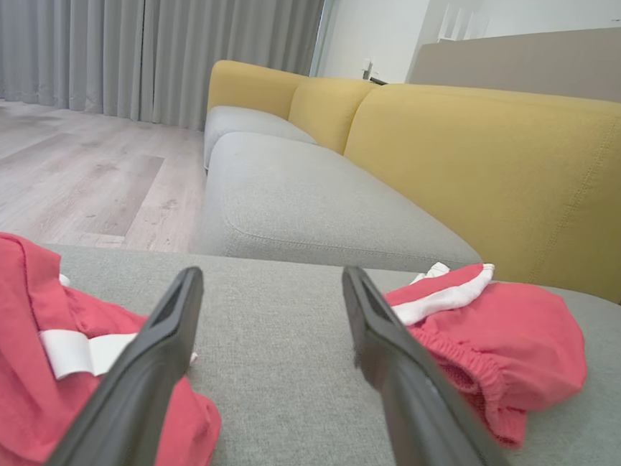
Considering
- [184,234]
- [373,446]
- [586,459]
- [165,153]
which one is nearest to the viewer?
[373,446]

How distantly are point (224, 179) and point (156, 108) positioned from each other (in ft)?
9.300

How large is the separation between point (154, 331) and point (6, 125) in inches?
112.23

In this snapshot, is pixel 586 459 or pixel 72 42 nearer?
pixel 586 459

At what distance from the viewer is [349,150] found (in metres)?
1.609

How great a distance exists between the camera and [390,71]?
197.7cm

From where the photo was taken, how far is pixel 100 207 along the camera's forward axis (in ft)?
4.220

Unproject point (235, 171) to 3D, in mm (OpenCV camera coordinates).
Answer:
(-188, -152, 866)

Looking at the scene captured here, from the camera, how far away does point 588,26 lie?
1298 mm

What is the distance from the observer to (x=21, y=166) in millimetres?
1472

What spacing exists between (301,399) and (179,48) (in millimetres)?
3519

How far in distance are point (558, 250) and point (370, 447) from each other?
68.1 cm

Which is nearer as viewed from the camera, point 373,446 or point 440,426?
point 440,426

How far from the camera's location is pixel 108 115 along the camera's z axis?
3.053 m

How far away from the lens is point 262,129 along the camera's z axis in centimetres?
175.7

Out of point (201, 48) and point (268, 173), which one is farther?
point (201, 48)

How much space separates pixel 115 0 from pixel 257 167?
2977 mm

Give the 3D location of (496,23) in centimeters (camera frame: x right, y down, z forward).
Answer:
(83.4, -94.6, 168.5)

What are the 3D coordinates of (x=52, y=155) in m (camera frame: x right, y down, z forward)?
(-1.352, -0.414, 1.702)

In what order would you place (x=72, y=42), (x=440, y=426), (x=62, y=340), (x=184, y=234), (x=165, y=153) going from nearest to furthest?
(x=440, y=426) < (x=62, y=340) < (x=184, y=234) < (x=165, y=153) < (x=72, y=42)

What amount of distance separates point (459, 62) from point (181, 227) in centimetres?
129.1

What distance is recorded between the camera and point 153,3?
112.73 inches

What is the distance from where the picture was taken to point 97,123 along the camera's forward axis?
261.3cm
